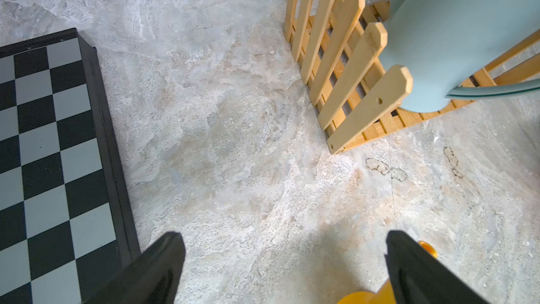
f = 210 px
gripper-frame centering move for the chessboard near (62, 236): left: 212 millimeters, down: 95 millimeters
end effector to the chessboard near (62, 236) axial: 71 millimeters
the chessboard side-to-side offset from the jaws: left: 212 millimeters
